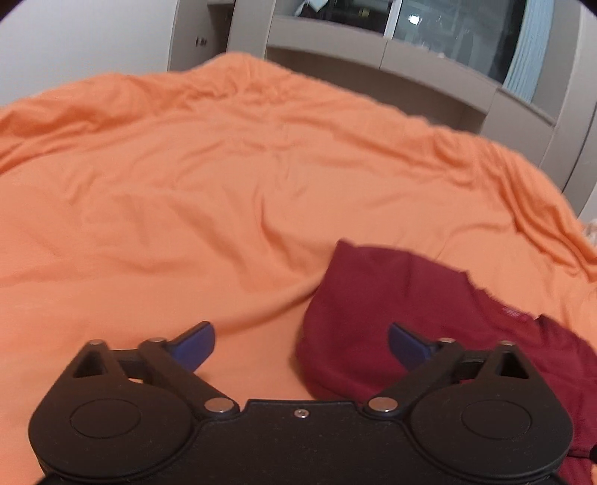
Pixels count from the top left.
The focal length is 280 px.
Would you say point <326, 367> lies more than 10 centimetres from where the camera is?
Yes

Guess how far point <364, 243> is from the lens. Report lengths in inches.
13.6 inches

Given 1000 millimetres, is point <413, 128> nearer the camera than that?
Yes

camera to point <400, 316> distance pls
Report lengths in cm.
25.9 centimetres

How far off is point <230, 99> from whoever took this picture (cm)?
76.3 centimetres

